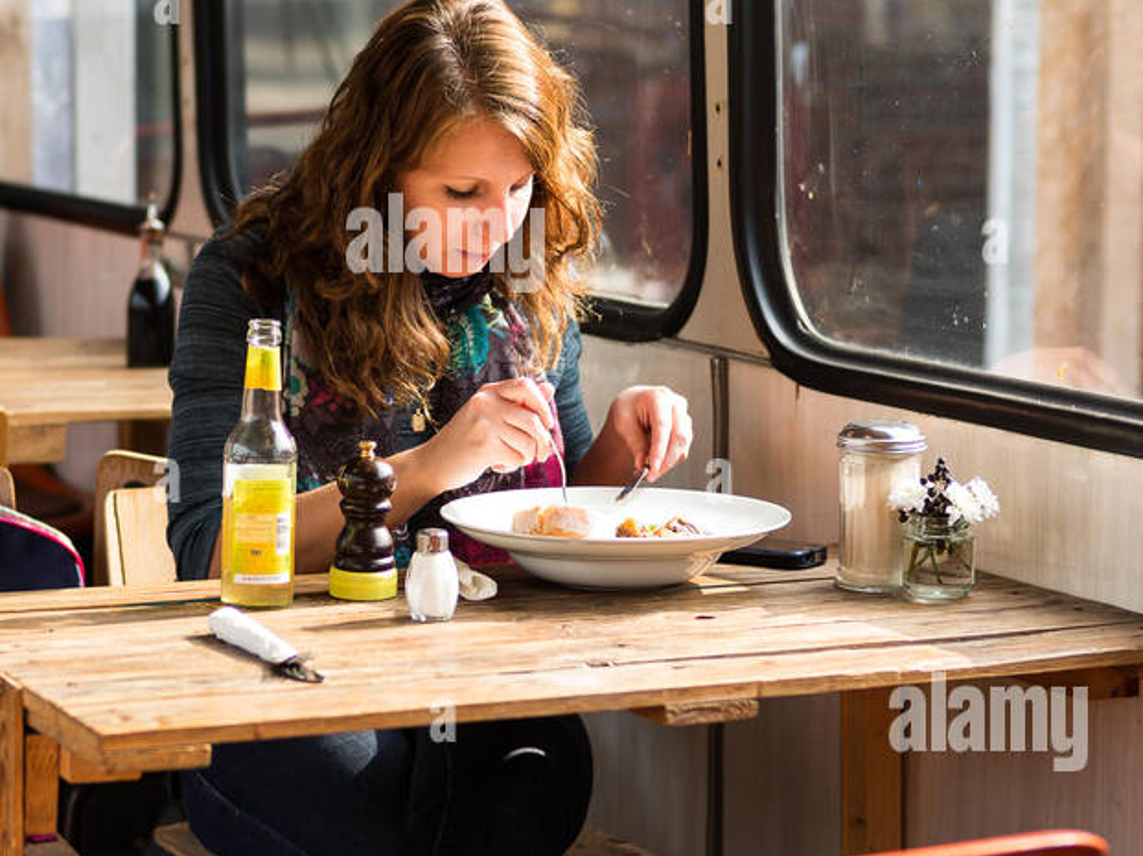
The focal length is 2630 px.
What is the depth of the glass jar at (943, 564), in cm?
293.6
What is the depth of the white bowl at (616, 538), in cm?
289.1
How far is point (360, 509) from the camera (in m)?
2.801
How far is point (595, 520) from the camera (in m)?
2.908
